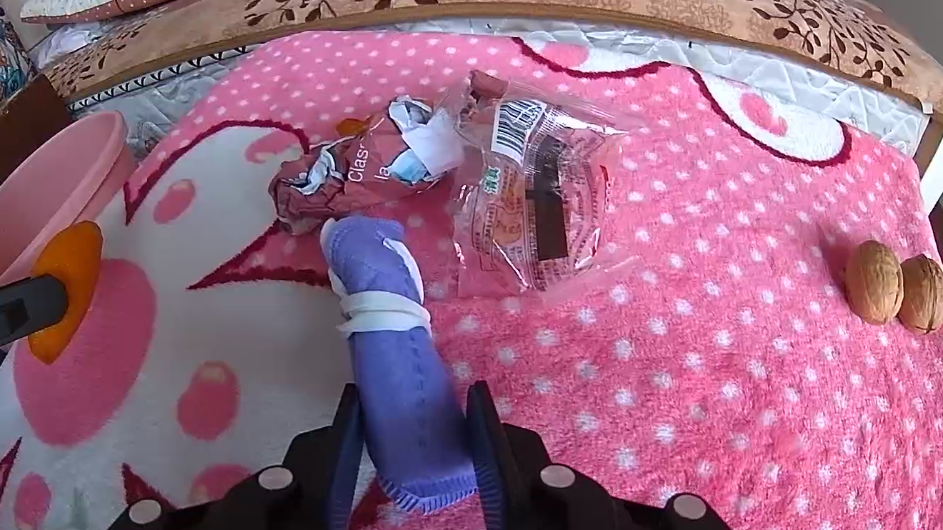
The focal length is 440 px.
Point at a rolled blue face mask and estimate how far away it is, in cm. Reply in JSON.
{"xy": [398, 365], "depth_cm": 11.5}
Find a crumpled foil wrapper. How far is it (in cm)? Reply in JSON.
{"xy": [349, 173], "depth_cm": 16.2}
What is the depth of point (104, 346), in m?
0.173
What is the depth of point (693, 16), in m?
0.332
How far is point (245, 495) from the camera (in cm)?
7.2
